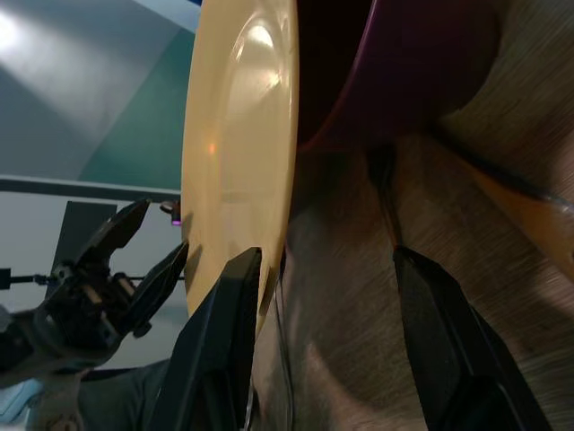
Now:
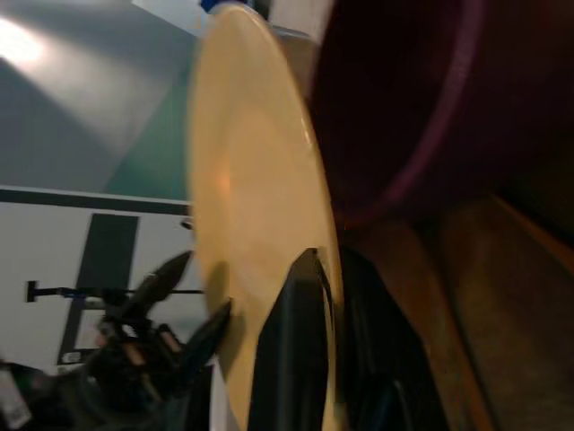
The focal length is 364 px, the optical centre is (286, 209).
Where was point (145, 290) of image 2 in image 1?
moved
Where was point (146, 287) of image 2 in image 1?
moved
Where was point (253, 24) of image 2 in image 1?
out of view
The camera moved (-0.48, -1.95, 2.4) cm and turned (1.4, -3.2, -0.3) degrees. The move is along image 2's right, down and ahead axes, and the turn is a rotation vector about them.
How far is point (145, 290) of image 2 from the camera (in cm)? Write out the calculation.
In image 1: it moved, so can't triangulate
Estimated depth ≈ 24.4 cm
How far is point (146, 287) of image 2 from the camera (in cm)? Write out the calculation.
In image 1: it moved, so can't triangulate
Estimated depth ≈ 24.3 cm
